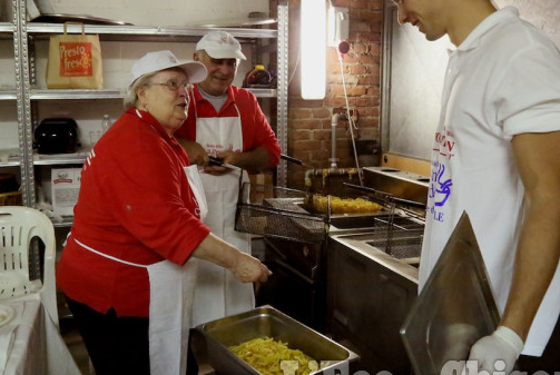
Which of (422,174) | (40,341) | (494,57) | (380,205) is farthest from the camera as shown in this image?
(422,174)

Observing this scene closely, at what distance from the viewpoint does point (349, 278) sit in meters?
2.75

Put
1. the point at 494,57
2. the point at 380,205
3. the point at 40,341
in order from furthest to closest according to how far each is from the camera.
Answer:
the point at 380,205, the point at 40,341, the point at 494,57

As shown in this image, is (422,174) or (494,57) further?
(422,174)

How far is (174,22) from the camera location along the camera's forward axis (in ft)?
14.1

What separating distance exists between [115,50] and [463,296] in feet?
12.3

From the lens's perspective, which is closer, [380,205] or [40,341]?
[40,341]

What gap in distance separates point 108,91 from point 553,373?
3.18 m

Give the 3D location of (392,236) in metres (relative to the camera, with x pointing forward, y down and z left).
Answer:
(2.62, 0.24, -0.54)

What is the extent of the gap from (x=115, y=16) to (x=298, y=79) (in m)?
1.48

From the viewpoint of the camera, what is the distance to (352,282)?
2.71 meters

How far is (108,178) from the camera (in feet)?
6.94

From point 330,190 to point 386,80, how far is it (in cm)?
113

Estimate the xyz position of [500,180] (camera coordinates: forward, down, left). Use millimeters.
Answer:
(1285, -16, -525)

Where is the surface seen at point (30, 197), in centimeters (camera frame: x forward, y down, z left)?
(387, 7, 174)

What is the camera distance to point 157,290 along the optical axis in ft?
7.41

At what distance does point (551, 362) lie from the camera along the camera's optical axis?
2.13 m

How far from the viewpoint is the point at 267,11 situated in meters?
4.47

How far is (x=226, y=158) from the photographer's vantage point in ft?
10.3

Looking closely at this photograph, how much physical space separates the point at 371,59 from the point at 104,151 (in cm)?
296

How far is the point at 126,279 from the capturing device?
220cm

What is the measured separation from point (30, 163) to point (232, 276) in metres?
1.71
